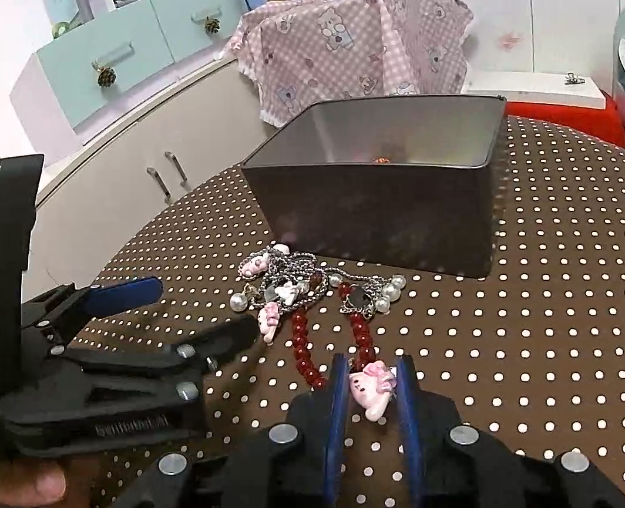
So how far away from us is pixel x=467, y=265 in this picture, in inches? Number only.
6.9
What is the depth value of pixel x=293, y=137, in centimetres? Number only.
24.6
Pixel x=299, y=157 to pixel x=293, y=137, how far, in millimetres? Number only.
16
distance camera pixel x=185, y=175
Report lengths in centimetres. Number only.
90.3
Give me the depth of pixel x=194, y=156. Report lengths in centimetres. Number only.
91.9
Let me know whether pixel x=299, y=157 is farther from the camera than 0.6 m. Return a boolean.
false
